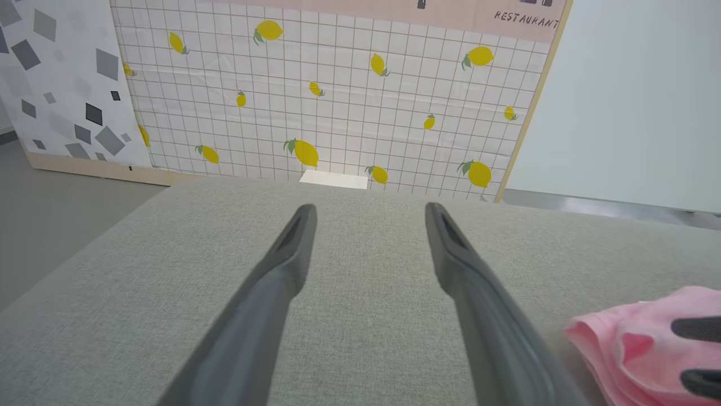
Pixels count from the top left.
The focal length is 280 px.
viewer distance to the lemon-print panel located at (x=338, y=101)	83.7 centimeters
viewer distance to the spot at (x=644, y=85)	87.6 centimeters
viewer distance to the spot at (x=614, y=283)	28.5 centimeters
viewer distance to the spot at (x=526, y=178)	107.5 centimeters
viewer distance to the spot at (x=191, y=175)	99.5 centimeters
